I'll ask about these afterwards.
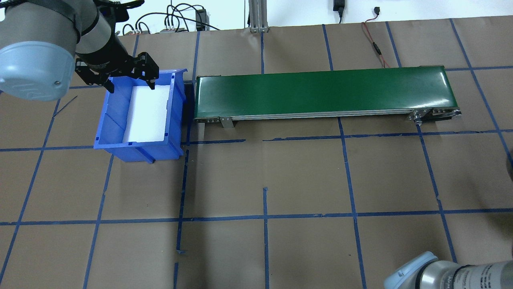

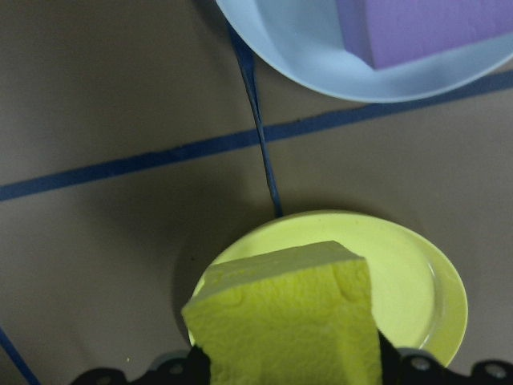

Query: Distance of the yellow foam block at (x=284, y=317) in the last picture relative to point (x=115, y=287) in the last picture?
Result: 19.5 cm
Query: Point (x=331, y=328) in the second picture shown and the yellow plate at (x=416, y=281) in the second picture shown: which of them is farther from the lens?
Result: The yellow plate at (x=416, y=281) in the second picture shown
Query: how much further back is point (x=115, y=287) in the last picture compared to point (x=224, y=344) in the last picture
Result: 15.5 cm
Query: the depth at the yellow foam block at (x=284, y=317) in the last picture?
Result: 12.5 cm
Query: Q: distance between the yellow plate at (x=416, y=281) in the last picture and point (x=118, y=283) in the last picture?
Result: 21.8 cm
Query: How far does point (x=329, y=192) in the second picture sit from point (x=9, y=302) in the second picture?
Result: 25.4 cm
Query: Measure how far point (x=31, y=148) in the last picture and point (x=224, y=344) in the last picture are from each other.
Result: 18.9 cm
